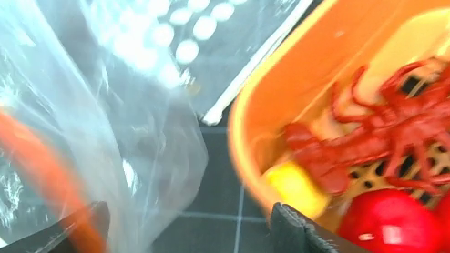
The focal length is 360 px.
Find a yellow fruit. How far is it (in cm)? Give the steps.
Position in the image: (287, 177)
Edges: (274, 166), (320, 214)
Span in the image = √((320 − 274)² + (214 − 166)²) = 66 px
True span ≈ 5.7 cm
Depth = focal length × true span ÷ span in the image = 360 × 5.7 ÷ 66 = 31.1 cm
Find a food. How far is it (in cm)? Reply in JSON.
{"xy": [384, 221], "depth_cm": 26.8}
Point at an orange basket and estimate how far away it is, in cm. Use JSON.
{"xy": [406, 7], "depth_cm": 39.2}
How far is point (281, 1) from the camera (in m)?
0.488
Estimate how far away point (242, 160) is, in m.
0.230
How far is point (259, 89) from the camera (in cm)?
25.8
